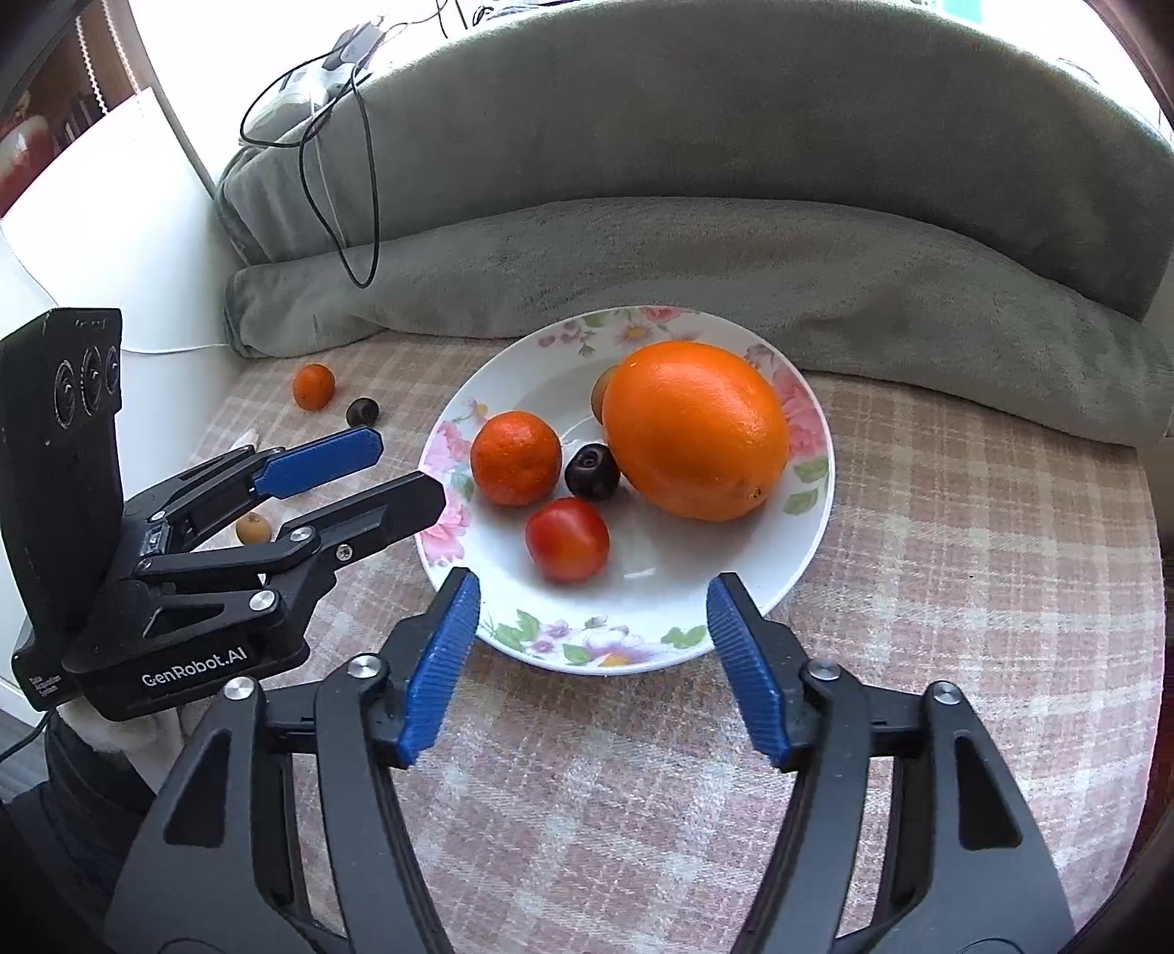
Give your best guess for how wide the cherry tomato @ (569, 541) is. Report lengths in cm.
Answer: 3.0 cm
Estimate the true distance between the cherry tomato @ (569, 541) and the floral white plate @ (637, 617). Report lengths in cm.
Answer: 3.7 cm
